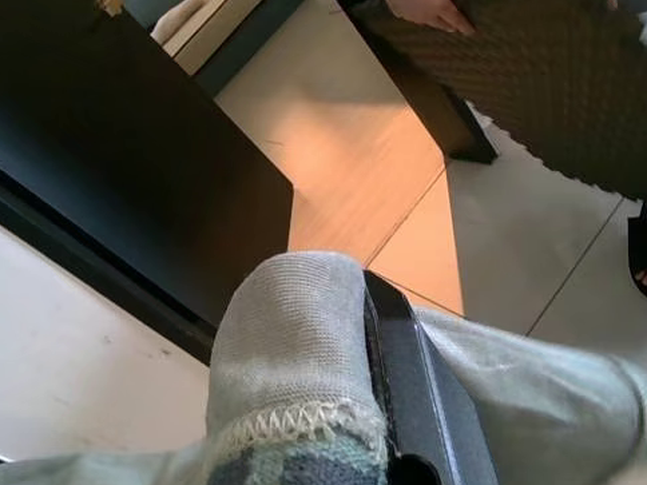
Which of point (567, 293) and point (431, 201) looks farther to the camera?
point (431, 201)

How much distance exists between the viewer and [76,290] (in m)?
0.962

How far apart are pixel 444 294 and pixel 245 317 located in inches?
45.26

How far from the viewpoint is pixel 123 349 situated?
3.375 ft

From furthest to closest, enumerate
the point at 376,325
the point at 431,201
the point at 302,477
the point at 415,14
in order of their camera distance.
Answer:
1. the point at 431,201
2. the point at 415,14
3. the point at 376,325
4. the point at 302,477

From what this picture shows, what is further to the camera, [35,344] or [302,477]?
[35,344]

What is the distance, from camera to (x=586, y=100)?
63.8 centimetres

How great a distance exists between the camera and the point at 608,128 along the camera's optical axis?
2.198 feet

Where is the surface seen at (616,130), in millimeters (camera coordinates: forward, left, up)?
(664, -360, 139)

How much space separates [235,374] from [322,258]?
1.07 inches

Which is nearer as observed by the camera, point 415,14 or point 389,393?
point 389,393

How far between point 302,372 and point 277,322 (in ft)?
0.035

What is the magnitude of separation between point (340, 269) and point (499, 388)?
4.1 cm

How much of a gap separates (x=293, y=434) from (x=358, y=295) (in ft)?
0.096

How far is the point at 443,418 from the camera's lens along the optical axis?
7.2 centimetres

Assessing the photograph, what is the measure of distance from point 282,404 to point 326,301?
0.063ft

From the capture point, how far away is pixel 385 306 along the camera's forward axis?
9.0 centimetres

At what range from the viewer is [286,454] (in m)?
0.063

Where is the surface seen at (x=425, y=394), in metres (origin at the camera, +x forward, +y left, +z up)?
(0.075, -0.014, -0.021)

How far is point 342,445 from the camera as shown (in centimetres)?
6.4

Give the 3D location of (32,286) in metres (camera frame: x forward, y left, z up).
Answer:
(0.926, 0.509, -0.077)

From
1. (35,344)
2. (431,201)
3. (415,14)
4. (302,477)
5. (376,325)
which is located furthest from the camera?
(431,201)

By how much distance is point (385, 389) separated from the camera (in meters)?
0.074
